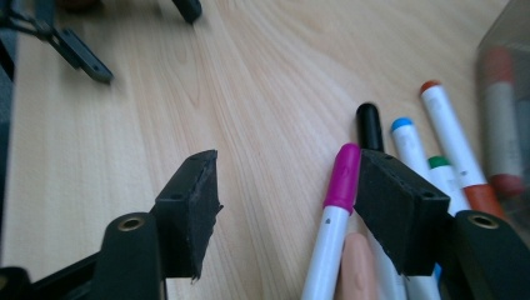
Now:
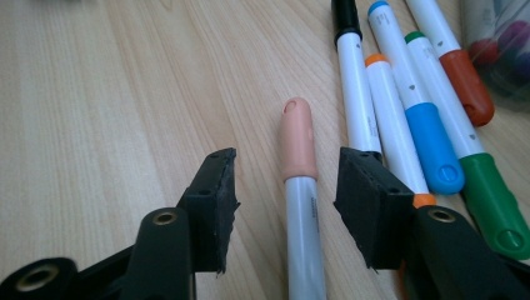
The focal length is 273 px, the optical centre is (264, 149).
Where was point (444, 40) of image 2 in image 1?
[469, 171]
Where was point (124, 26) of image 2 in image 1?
[151, 120]
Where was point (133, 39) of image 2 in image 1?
[158, 136]
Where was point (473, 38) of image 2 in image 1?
[496, 169]
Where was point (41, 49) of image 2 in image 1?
[69, 141]
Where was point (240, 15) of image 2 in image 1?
[265, 116]
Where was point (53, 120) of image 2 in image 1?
[73, 227]
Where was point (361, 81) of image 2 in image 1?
hidden
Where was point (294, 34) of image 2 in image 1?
[318, 142]
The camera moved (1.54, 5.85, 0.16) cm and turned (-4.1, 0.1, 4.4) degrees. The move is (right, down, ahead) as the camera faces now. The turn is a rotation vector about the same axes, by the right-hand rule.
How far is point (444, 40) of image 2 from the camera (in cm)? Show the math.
In image 1: (469, 171)
Lens distortion: small
With the camera's turn undone = (469, 171) rotated by (4.1, -0.1, -4.4) degrees = (468, 136)
Parallax in y = 136 − 40 = 96 px
Pixels from centre = 136 − 149 = -13 px
Depth = (focal length × move down − pixels from centre × move ahead) ÷ parallax = (273 × 5.85 − (-13) × 0.16) ÷ 96 = (1597.05 − (-2.08)) ÷ 96 = 1599.13 ÷ 96 = 16.7 cm
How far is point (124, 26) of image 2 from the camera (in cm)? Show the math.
In image 1: (151, 120)
Lens distortion: small
With the camera's turn undone = (151, 120) rotated by (4.1, -0.1, -4.4) degrees = (147, 109)
Parallax in y = 109 − 26 = 83 px
Pixels from centre = 109 − 149 = -40 px
Depth = (focal length × move down − pixels from centre × move ahead) ÷ parallax = (273 × 5.85 − (-40) × 0.16) ÷ 83 = (1597.05 − (-6.4)) ÷ 83 = 1603.45 ÷ 83 = 19.3 cm
